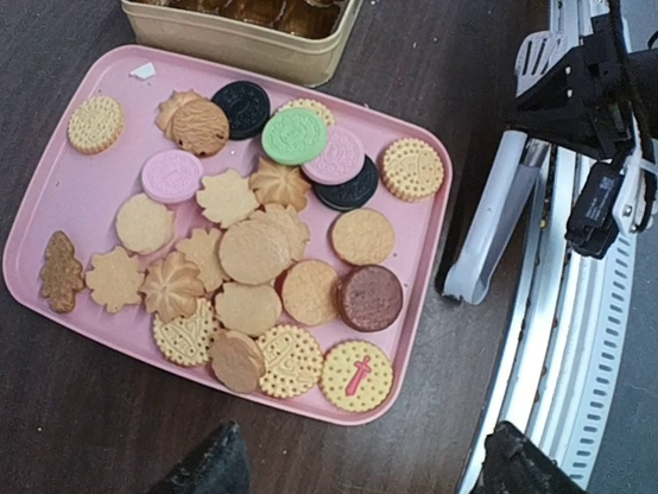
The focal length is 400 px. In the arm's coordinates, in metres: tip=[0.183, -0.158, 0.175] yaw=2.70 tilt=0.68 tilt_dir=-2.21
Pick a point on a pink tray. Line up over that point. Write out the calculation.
Pink tray: at (75, 195)
Spot straight below the gripper: (325, 378)
Offset right in the image: about -0.193 m
Offset up in the image: about 0.117 m
Image right, in the arm's axes = (cos(yaw), sin(yaw)) = (cos(2.70), sin(2.70)) = (-0.904, 0.427)
Image up, in the arm's axes = (-sin(yaw), cos(yaw)) = (-0.427, -0.904)
Move = offset right * image right + offset up * image up = -0.193 * (-0.904, 0.427) + 0.117 * (-0.427, -0.904) = (0.125, -0.188) m
New position = tip + move = (0.183, -0.158) + (0.125, -0.188) = (0.308, -0.346) m
Distance to move = sqrt(0.125^2 + (-0.188)^2) = 0.226 m
Already lined up (within 0.02 m)? 0.226 >= 0.02, so no
